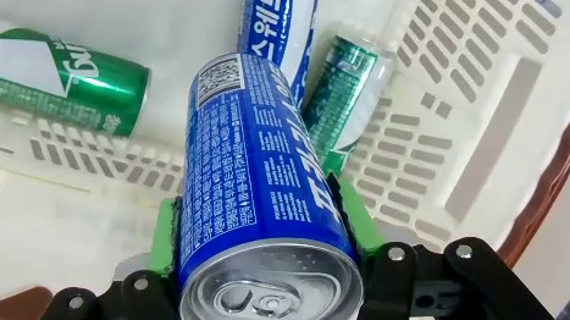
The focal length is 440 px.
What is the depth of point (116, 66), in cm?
28.2
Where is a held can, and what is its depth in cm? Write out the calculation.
Position in the image: (261, 175)
Endpoints: (179, 212), (331, 195)
Size in pixels = sqrt((331 - 179)^2 + (212 - 195)^2) = 153 px
Actual size ≈ 4.6 cm
Depth = focal length * actual size / size in pixels = 440 * 4.6 / 153 = 13.2 cm
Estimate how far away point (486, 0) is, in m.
0.267
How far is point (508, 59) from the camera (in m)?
0.239
